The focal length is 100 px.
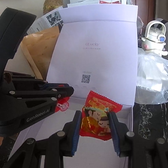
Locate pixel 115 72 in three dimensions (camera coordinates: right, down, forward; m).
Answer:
(0.068, -0.024, 0.218)

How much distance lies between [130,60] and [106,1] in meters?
0.790

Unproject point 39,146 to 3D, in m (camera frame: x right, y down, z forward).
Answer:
(-0.036, 0.047, 0.065)

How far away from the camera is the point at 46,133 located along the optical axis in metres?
0.234

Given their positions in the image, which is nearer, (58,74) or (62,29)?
(58,74)

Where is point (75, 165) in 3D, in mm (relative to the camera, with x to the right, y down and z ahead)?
(-23, 171, 171)

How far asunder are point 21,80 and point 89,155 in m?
0.193

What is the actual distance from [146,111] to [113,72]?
0.483ft

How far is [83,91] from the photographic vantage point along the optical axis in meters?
0.234

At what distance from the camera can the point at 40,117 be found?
9.8 centimetres

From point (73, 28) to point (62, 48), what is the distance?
7.2cm

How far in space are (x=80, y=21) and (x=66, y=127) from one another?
297mm

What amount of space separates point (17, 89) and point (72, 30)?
0.228 meters

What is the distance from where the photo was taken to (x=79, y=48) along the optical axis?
0.257 meters

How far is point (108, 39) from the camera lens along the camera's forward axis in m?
0.238

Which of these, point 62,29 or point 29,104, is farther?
point 62,29

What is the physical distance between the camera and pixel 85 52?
25.0 centimetres

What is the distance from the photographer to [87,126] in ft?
0.373

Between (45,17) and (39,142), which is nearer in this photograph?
(39,142)

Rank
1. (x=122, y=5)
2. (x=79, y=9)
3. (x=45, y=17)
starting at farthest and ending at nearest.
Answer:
(x=45, y=17)
(x=79, y=9)
(x=122, y=5)

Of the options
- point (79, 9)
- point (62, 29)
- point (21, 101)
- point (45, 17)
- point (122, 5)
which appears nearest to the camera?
point (21, 101)

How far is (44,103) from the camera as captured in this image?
0.103 metres

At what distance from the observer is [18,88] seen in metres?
0.130
